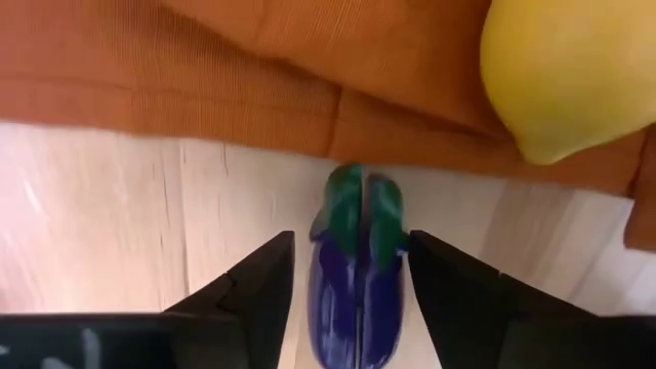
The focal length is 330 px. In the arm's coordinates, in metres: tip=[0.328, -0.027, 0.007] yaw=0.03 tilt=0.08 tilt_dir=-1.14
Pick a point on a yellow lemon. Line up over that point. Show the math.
Yellow lemon: at (574, 72)
Where the gripper would land: (357, 244)
Gap right in the image ≈ 0.041 m
Gap up in the image ≈ 0.056 m
Image right, in the arm's axes = (cos(yaw), sin(yaw)) = (cos(0.03), sin(0.03)) = (1.000, 0.030)
Image up, in the arm's axes = (-sin(yaw), cos(yaw)) = (-0.030, 1.000)
Move = gap right × image right + gap up × image up = 0.041 × (1.000, 0.030) + 0.056 × (-0.030, 1.000) = (0.039, 0.057) m
New position = tip + move = (0.328, -0.027) + (0.039, 0.057) = (0.367, 0.030) m
Distance to move = √(0.039² + 0.057²) = 0.069 m
Lined up before moving (within 0.02 m)? 0.069 ≥ 0.02, so no
